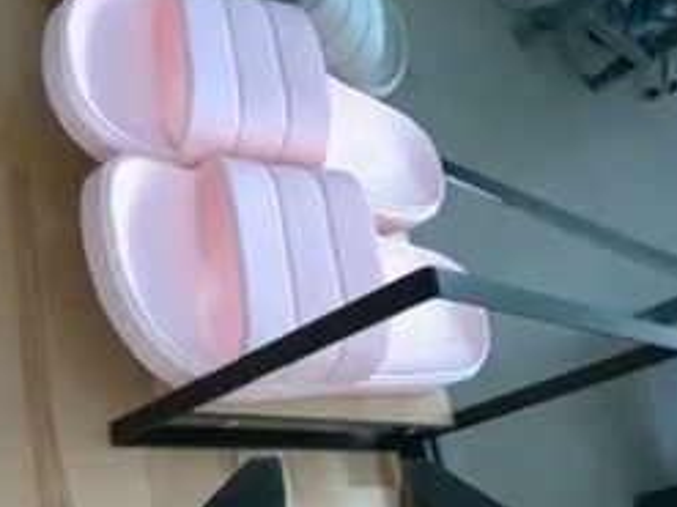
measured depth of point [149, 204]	0.359 m.
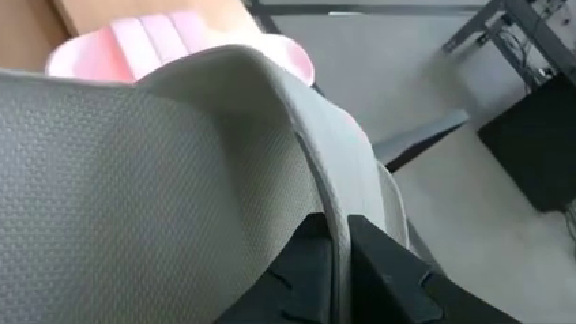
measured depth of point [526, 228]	2.248 m.
